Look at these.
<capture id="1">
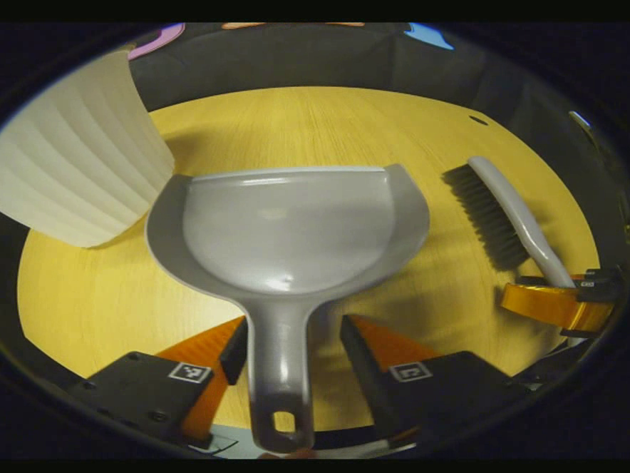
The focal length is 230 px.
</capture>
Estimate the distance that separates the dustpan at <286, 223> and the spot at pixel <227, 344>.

around 10.8 cm

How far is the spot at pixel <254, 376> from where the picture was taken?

around 8.7 cm

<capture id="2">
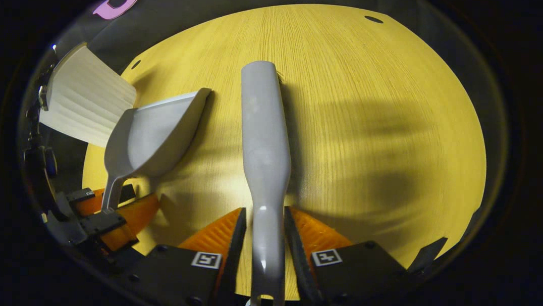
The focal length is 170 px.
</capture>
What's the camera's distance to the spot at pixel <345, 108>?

around 18.9 cm

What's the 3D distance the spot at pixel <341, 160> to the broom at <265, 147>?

around 10.1 cm

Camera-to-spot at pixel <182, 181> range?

around 19.9 cm

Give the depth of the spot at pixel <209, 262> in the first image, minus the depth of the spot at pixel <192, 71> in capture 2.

-10.8 cm

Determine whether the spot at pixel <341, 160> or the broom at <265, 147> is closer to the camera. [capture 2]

the broom at <265, 147>

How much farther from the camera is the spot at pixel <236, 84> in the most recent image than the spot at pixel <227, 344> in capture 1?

13.6 cm

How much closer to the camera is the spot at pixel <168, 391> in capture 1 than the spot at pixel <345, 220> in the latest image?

11.0 cm

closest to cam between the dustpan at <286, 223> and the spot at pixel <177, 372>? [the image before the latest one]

the spot at pixel <177, 372>

